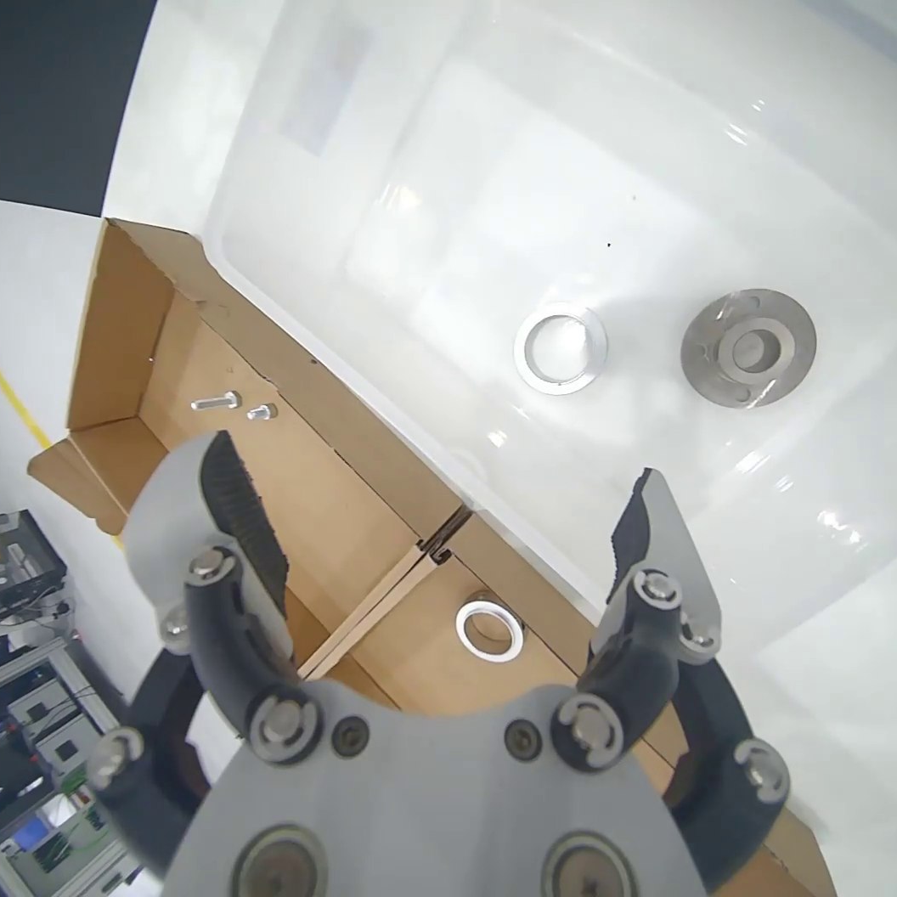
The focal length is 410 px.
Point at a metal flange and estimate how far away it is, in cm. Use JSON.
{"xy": [750, 349], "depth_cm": 17.7}
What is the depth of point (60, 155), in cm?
70.5
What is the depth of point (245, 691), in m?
0.063
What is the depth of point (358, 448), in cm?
24.8
